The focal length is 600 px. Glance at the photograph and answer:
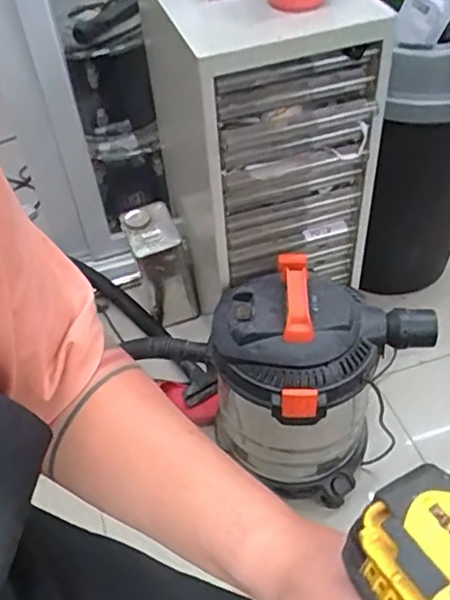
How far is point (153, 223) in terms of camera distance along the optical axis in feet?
4.282

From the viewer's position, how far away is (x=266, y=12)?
90.0 centimetres

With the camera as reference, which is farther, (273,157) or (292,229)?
(292,229)

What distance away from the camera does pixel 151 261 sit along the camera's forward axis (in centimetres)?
125.5

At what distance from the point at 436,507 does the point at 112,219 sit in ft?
4.623

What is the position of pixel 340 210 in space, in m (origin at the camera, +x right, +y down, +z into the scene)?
(0.203, -0.156, 1.067)

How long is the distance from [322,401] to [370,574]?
630mm

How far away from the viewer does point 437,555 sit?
0.684 ft

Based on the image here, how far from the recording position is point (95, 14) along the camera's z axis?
1512 mm

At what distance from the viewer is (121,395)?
0.386 m

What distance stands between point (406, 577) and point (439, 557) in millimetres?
13

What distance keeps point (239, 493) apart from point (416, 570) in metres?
0.136

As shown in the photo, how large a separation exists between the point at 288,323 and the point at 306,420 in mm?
142

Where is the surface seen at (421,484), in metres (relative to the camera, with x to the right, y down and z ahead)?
(0.075, 0.070, 0.227)

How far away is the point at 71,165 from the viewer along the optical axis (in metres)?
1.302

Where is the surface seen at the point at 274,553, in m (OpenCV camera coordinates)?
(0.025, 0.126, 0.294)

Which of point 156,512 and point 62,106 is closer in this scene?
point 156,512

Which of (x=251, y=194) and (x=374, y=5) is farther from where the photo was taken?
(x=251, y=194)

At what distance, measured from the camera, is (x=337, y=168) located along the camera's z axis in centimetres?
98.7

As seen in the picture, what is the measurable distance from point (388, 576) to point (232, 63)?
77.5cm

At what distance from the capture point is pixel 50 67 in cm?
117.5

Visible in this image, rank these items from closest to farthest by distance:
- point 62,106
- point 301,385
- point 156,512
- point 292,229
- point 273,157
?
point 156,512
point 301,385
point 273,157
point 292,229
point 62,106

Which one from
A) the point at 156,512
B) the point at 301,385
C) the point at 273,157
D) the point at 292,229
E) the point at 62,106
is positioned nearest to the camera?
the point at 156,512
